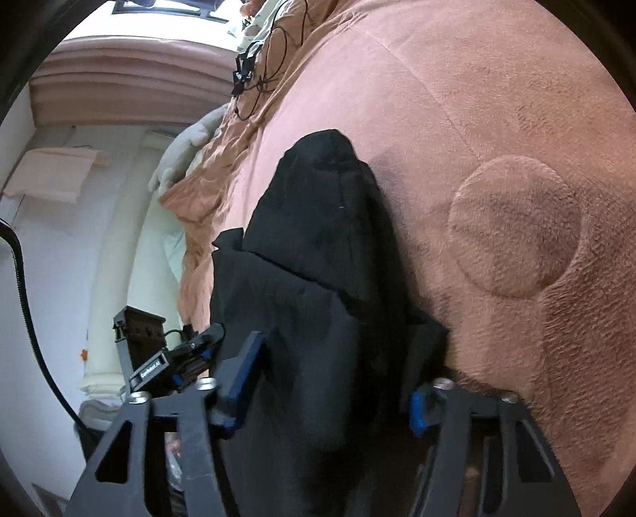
When you look at this photo, can you tell me which of the two, pixel [503, 365] or pixel [288, 138], is positioned farther away from the camera that took it?
Answer:
pixel [288, 138]
When you look at this photo, can you tell me which of the two, pixel [214, 141] or pixel [430, 111], is positioned farther away from the camera that took it?
Answer:
pixel [214, 141]
When you look at this photo, can you tell me which of the two, pixel [410, 394] or pixel [194, 159], is positioned farther away from the camera that took it?
Answer:
pixel [194, 159]
